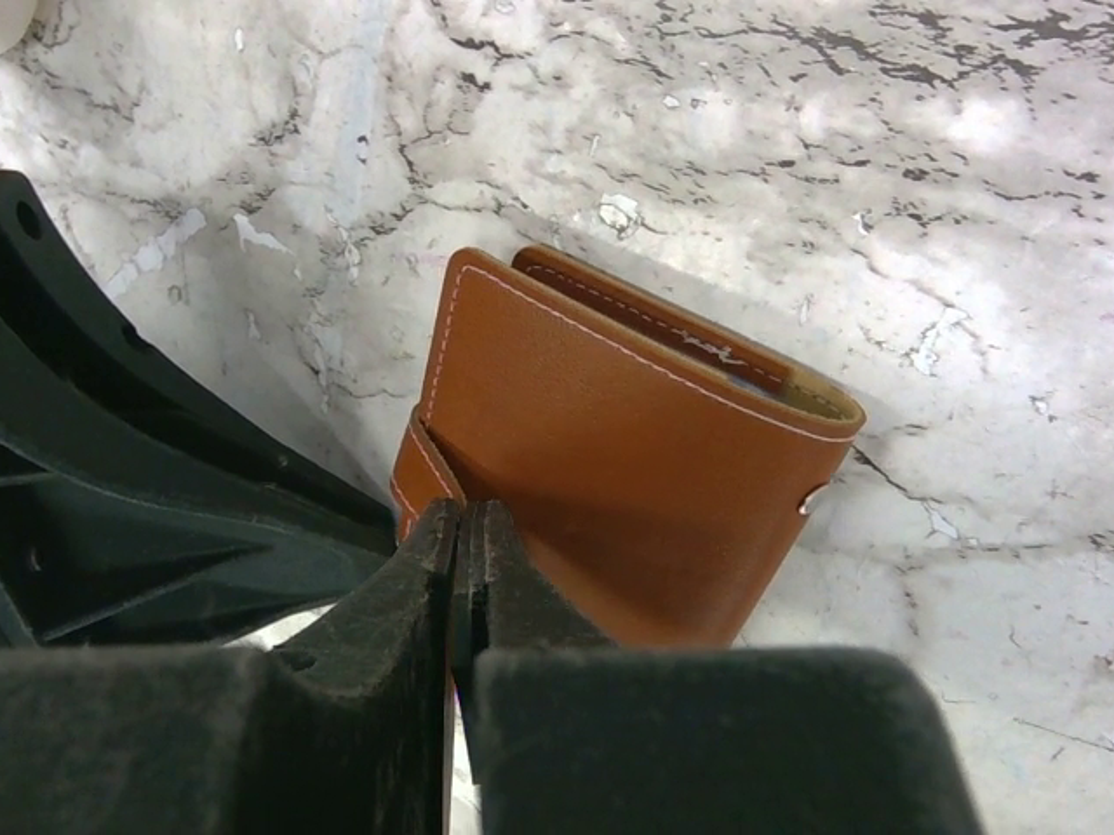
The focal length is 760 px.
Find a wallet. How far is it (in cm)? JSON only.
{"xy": [651, 435], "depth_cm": 13.6}
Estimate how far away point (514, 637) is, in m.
0.080
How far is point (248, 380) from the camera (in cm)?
21.3
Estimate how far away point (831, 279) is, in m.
0.128
